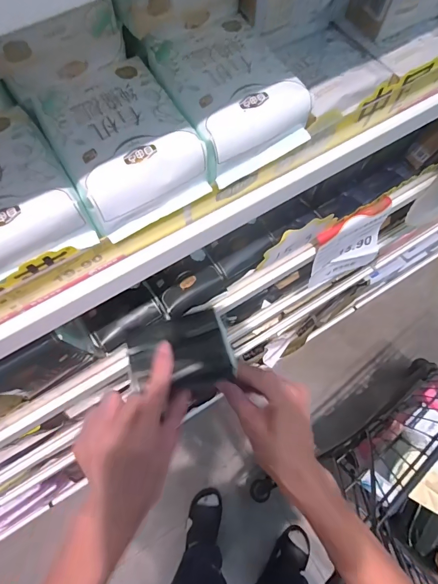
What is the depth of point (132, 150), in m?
0.26
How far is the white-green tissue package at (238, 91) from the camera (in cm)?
30.2
